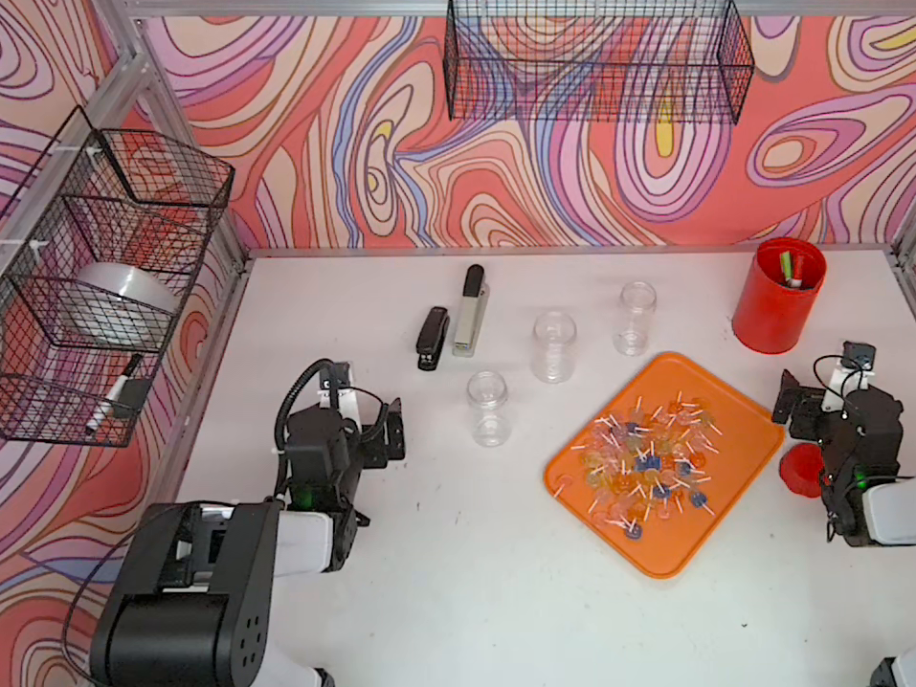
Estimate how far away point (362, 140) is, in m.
1.100
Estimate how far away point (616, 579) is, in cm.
87.2
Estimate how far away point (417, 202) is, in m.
1.187
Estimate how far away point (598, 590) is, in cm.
86.5
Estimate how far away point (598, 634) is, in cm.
84.0
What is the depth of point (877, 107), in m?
1.065
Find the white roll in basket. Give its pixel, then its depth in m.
(103, 301), 0.711 m
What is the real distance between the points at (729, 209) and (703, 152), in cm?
12.8
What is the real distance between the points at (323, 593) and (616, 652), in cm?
36.2
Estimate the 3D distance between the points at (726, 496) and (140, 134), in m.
0.861
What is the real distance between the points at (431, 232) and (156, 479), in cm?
57.4
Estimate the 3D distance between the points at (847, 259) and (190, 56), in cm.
109.2
